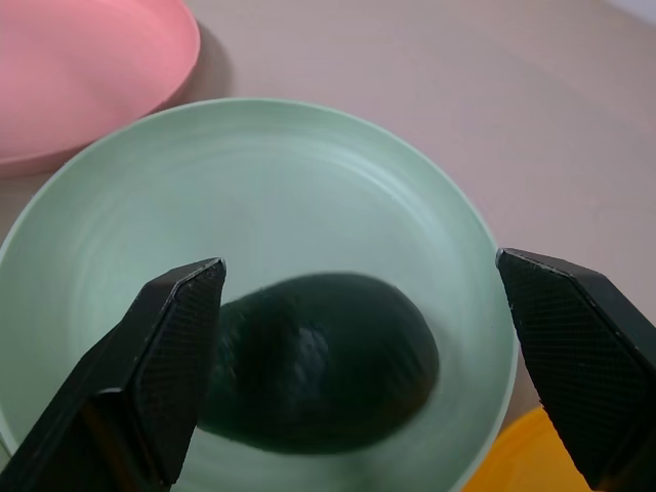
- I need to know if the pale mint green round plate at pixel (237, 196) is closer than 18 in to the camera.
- Yes
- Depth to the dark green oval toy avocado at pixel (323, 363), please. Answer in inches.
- Approximately 4.4 in
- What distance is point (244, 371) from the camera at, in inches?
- Approximately 4.3 in
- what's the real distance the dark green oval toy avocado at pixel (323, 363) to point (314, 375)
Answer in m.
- Approximately 0.004 m
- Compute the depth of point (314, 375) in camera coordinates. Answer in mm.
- Approximately 109 mm
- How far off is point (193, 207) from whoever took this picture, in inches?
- Approximately 7.7 in
